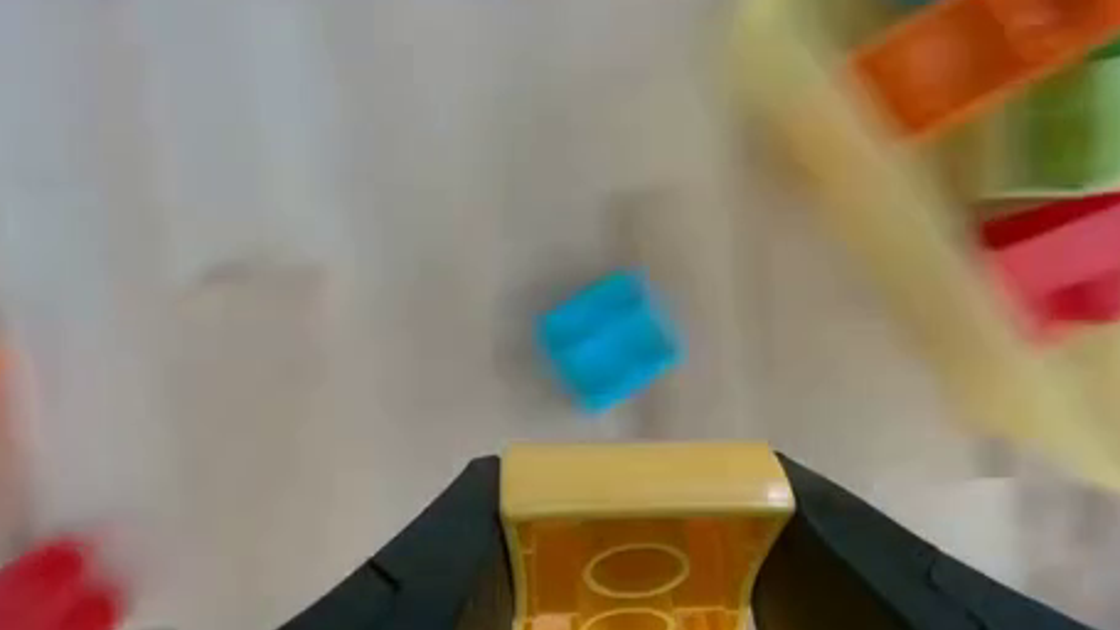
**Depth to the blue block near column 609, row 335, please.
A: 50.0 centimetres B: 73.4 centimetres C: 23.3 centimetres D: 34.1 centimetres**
C: 23.3 centimetres

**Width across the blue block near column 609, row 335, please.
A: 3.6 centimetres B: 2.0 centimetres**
A: 3.6 centimetres

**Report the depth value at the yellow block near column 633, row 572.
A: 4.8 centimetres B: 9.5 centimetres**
B: 9.5 centimetres

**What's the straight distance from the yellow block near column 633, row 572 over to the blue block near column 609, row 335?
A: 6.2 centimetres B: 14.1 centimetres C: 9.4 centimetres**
B: 14.1 centimetres

